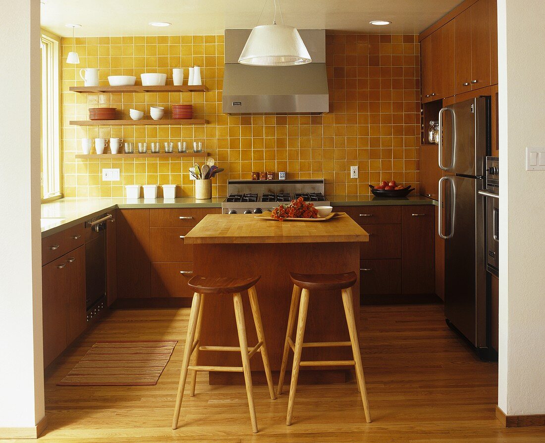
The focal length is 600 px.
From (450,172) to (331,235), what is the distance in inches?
63.1

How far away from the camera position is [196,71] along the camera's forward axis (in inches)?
205

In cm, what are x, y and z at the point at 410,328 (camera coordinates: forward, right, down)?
(434, 101, 78)

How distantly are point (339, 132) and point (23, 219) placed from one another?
3435mm

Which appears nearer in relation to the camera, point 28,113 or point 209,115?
point 28,113

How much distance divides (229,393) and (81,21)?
327 centimetres

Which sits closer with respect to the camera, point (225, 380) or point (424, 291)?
point (225, 380)

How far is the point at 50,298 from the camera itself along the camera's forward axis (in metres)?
3.38

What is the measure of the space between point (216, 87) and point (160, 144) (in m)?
0.73

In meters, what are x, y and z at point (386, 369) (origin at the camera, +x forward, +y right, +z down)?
(3.48, 0.67, 0.86)

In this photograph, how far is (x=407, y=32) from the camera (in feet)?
17.5

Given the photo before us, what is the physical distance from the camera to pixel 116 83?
5145mm

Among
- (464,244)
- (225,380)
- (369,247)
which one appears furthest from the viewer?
(369,247)

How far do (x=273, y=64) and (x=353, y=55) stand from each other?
2281 mm

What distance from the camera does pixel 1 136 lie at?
8.50ft

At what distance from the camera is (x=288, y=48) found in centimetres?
296

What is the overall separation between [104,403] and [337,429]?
1.20 metres

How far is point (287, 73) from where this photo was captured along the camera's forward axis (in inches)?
199

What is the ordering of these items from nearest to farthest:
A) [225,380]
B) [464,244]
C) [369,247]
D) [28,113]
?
[28,113] → [225,380] → [464,244] → [369,247]

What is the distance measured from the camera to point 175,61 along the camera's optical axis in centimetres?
538

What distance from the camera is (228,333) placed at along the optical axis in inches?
126

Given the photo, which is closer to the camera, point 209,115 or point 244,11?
point 244,11

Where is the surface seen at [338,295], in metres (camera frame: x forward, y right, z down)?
(3.20, 0.35, 0.40)
